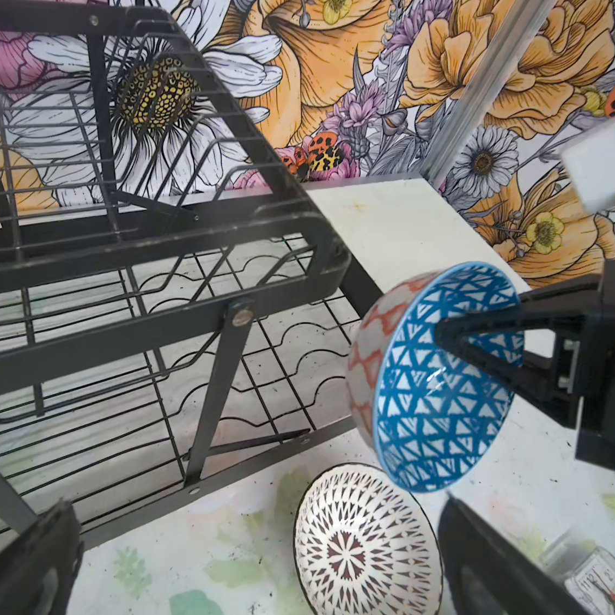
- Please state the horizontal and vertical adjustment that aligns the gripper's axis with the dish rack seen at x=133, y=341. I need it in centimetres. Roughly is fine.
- Left by 4 centimetres, up by 3 centimetres
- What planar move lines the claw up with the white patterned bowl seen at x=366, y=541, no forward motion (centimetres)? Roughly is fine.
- Right by 9 centimetres, down by 22 centimetres
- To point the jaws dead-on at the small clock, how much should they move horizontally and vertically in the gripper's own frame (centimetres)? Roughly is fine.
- Right by 30 centimetres, down by 25 centimetres
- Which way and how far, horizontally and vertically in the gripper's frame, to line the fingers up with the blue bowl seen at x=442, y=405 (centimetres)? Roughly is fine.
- Right by 12 centimetres, down by 7 centimetres
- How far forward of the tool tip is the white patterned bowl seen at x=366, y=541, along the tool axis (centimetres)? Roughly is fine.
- 14 centimetres
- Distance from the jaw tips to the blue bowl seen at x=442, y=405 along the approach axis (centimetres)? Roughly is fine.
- 12 centimetres
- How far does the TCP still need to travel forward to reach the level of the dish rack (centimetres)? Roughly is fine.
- 4 centimetres
